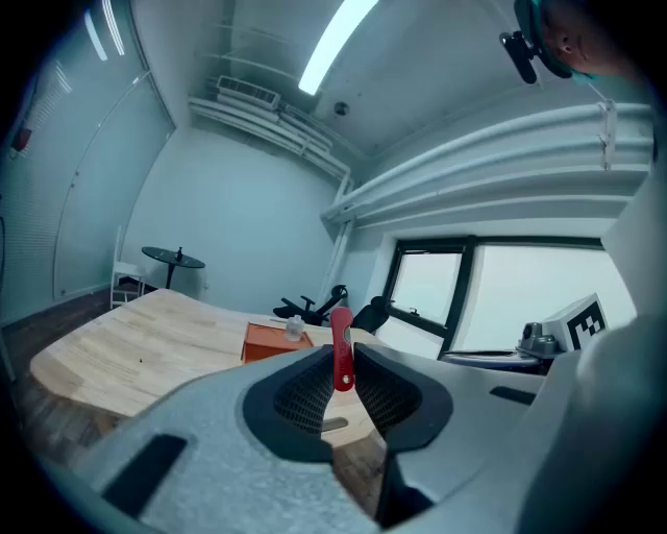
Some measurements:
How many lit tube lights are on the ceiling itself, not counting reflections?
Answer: One
Please verify whether the lens is less than 30 centimetres from the box near (x=274, y=341). Write 1 for yes and 0 for no.
Answer: 0
the depth at pixel (x=312, y=139), in cm? Round it.
Answer: Roughly 187 centimetres
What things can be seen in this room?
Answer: There is a light wooden table, an orange box, a red object in the gripper, a small dark table, a white chair, an office chair, windows, pipes and part of a person's head.
Of the two, pixel (x=340, y=173) and the spot near (x=294, y=330), which one is farther back?
Answer: Pixel (x=340, y=173)
Compute the norm of the vector from the spot near (x=294, y=330) to the box near (x=274, y=341). In cm, please. Round it.
Answer: Roughly 8 centimetres
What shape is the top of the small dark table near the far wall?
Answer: Round
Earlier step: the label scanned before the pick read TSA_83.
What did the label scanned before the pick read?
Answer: The label read TSA_83.
